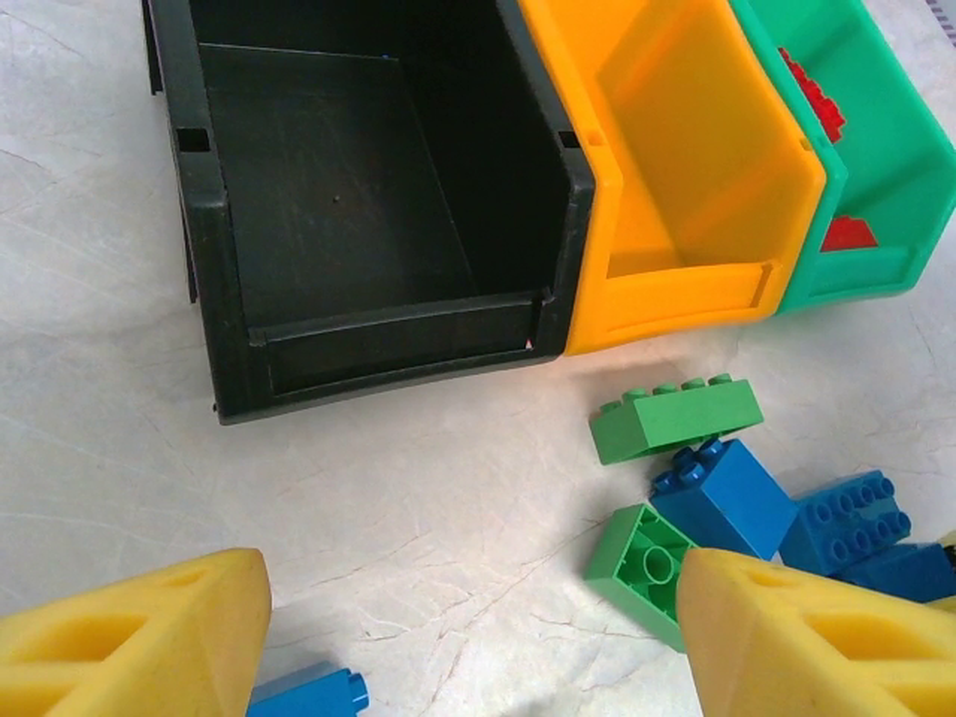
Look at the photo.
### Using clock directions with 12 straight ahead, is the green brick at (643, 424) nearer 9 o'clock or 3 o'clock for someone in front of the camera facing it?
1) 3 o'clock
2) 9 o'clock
2

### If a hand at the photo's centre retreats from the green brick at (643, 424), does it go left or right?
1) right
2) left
2

